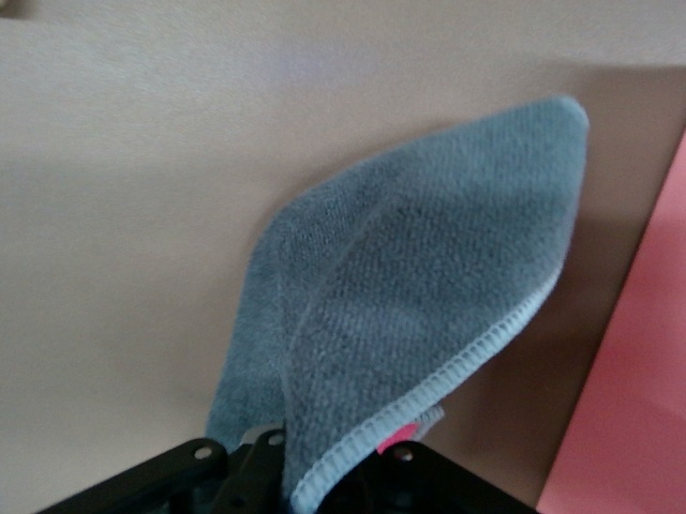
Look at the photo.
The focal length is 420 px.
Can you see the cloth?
yes
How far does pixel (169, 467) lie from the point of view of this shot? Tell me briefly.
I'd say 10.3 cm.
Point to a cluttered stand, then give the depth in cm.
I don't see a cluttered stand.
